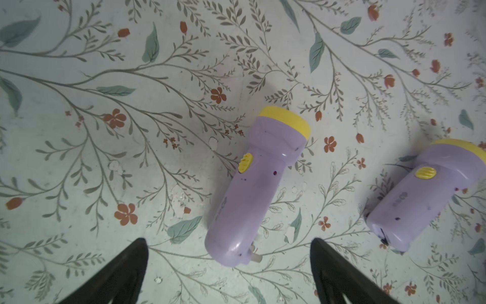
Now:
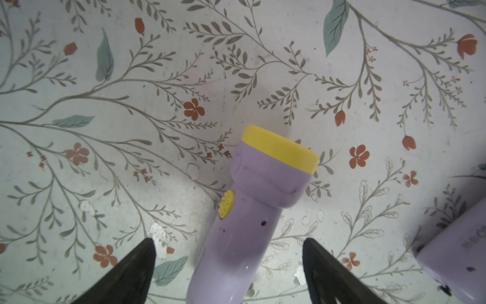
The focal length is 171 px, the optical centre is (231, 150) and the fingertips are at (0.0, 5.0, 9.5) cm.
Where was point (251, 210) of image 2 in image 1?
[267, 163]
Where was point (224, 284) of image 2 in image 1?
[243, 222]
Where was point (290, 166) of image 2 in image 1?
[297, 130]
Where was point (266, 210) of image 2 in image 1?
[277, 163]
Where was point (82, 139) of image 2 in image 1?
[122, 106]
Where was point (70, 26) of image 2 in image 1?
[126, 16]
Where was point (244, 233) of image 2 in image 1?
[260, 181]
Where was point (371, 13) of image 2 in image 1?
[337, 51]
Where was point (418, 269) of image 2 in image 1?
[367, 231]
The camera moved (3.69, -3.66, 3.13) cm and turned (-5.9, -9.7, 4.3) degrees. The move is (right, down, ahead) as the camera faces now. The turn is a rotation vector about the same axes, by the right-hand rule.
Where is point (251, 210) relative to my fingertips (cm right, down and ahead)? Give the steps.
Same point in image 1: (267, 163)
Lens distortion: small
Without the rotation = (267, 163) rotated by (5.9, 9.7, -4.3) degrees = (299, 142)
Shift in y = 142 - 210 = -68 px
Pixels from centre = 142 - 150 = -8 px
Depth = (focal length · move down - pixels from centre · move ahead) / shift = (171 · (-3.66) - (-8) · 3.13) / (-68) = (-625.86 - (-25.04)) / (-68) = -600.82 / (-68) = 8.8 cm
Right of the camera ≈ 1.1 cm
Down from the camera ≈ 2.9 cm
From the fingertips = (right, down, depth) - fingertips = (1.1, 2.9, 8.8) - (0.0, 5.0, 9.5) = (1.1, -2.1, -0.7) cm
Between the fingers? no
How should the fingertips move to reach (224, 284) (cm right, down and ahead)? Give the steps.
Same point in image 1: (243, 222)
Lens distortion: small
Without the rotation = (243, 222) rotated by (5.9, 9.7, -4.3) degrees = (276, 202)
Shift in y = 202 - 284 = -82 px
Pixels from centre = 202 - 150 = 52 px
Depth = (focal length · move down - pixels from centre · move ahead) / shift = (171 · (-3.66) - 52 · 3.13) / (-82) = (-625.86 - 162.76) / (-82) = -788.62 / (-82) = 9.6 cm
Right of the camera ≈ -0.4 cm
Down from the camera ≈ 7.1 cm
From the fingertips = (right, down, depth) - fingertips = (-0.4, 7.1, 9.6) - (0.0, 5.0, 9.5) = (-0.4, 2.1, 0.1) cm
Between the fingers? no
